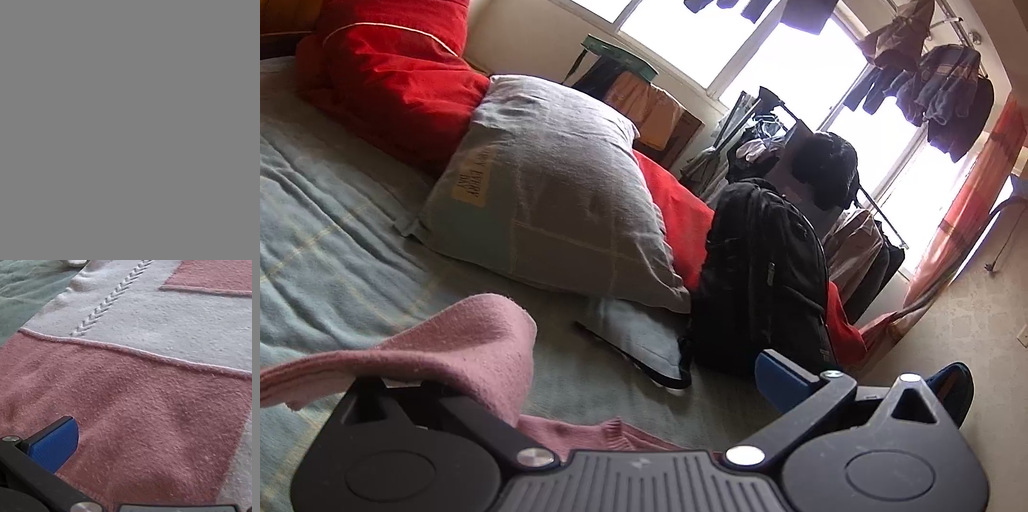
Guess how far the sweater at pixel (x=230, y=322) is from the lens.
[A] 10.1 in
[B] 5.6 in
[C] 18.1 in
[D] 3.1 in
A
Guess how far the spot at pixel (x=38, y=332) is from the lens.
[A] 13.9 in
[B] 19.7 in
A
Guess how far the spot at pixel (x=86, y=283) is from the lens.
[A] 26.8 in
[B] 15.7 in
B
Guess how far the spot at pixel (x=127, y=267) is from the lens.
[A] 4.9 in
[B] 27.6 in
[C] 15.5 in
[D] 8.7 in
C
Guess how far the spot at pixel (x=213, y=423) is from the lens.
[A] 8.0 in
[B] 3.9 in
A
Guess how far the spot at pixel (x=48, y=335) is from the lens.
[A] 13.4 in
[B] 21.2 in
A
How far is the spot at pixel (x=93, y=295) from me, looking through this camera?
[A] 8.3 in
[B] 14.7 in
B
